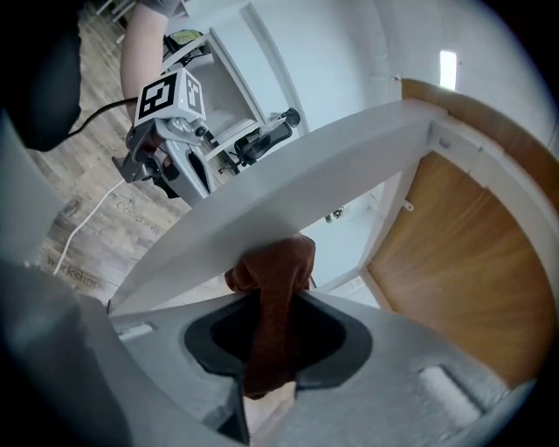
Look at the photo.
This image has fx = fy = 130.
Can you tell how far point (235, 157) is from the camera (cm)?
190.4 cm

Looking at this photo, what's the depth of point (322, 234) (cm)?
447.9 cm

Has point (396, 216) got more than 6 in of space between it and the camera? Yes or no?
yes

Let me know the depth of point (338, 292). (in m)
3.307 m

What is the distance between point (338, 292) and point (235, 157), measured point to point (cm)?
405.0 cm

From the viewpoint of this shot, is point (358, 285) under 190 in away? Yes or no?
yes

